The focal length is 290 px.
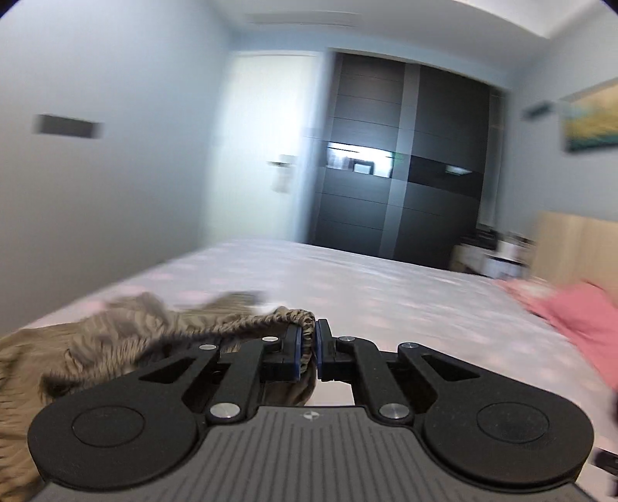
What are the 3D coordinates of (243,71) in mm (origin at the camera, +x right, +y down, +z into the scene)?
(-674, -1849, 2363)

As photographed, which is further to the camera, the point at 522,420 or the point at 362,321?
the point at 362,321

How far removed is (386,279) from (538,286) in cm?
89.9

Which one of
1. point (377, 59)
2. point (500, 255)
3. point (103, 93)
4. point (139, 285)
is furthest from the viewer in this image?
point (377, 59)

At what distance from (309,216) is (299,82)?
128.1 centimetres

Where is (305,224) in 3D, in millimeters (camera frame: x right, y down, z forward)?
(-56, -312, 2620)

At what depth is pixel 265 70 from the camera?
2334mm

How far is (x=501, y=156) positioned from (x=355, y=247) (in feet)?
5.698

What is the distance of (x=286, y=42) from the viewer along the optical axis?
224.3 cm

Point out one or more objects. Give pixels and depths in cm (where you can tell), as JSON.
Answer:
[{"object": "striped garment", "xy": [128, 340]}, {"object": "bed", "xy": [386, 294], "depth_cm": 100.5}]

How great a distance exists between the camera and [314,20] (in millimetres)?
1964

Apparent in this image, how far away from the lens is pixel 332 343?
112mm

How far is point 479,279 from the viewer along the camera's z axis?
1.497m

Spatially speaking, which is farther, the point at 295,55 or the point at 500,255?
the point at 295,55

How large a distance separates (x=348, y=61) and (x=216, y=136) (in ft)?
4.768

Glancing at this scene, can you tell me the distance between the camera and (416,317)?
2.725 ft

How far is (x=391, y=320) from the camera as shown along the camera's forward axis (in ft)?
2.565

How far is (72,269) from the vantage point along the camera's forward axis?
1205mm
